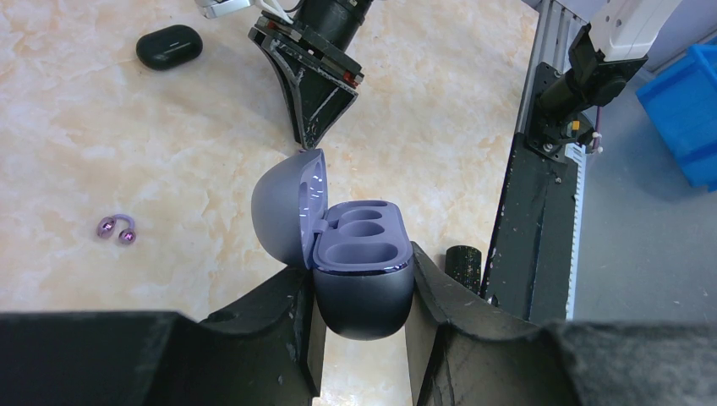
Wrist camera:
depth at point column 662, row 298	52.3 cm
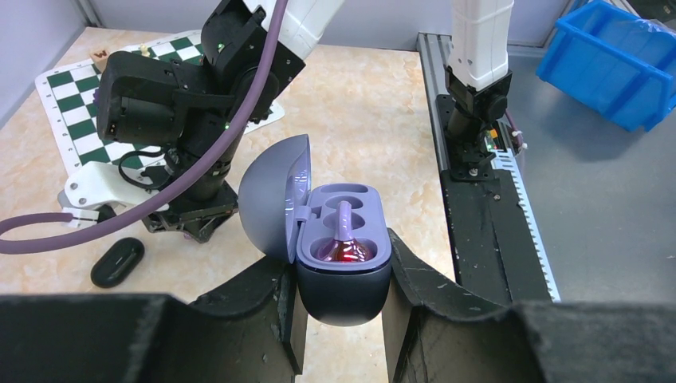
depth at point column 598, row 254	48.1 cm
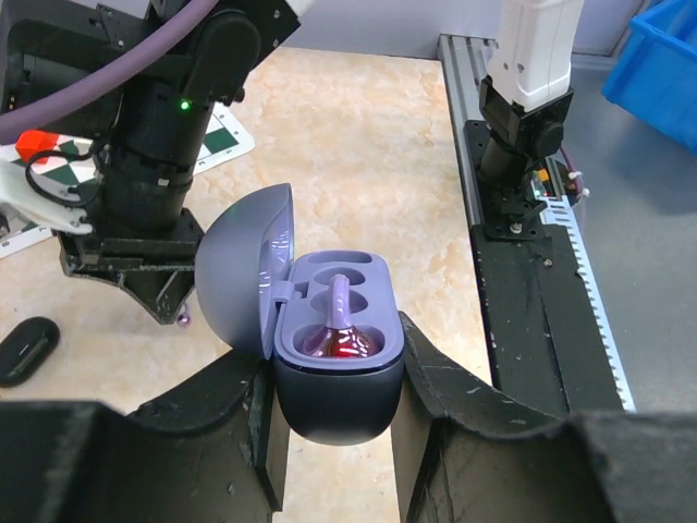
depth at point column 48, row 118	21.0 cm
